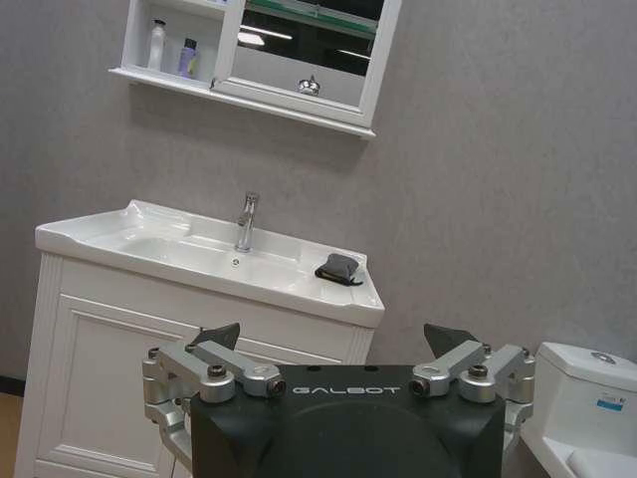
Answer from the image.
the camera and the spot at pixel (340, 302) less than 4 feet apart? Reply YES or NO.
YES
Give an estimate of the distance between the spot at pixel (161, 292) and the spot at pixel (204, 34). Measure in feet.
~2.7 feet
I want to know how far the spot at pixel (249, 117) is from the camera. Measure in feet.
~4.1 feet
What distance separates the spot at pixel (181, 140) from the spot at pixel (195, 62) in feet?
~0.8 feet
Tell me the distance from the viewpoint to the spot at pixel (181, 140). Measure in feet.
~4.2 feet
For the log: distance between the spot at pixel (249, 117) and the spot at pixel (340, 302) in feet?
~2.3 feet
